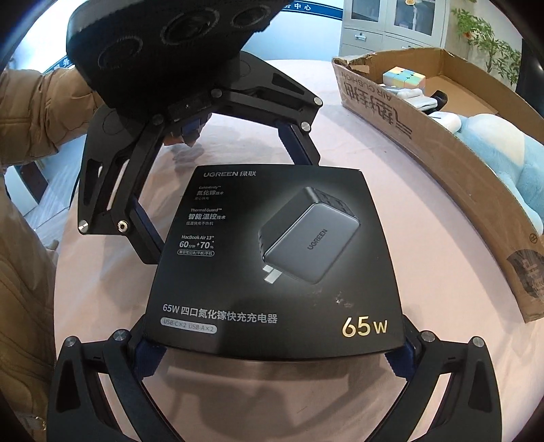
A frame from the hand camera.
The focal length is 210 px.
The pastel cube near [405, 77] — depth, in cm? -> 21 cm.
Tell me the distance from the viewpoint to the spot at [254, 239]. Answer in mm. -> 98 mm.
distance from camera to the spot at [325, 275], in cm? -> 9 cm.
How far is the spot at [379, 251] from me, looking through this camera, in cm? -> 9 cm.
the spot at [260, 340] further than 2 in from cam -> Yes.
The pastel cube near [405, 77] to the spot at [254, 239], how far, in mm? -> 335 mm.
